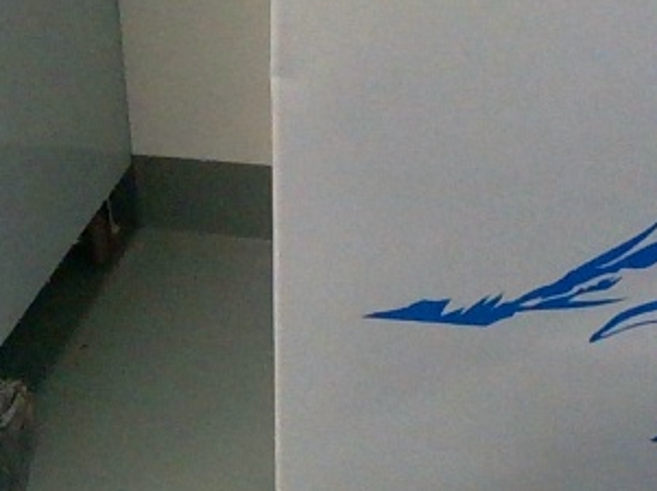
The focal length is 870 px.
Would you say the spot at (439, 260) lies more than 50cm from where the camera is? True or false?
false
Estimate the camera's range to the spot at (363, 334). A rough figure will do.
34cm
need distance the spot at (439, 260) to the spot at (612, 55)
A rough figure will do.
9cm
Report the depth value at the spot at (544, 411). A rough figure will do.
35cm
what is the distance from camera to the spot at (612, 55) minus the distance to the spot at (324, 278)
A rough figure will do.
-6cm
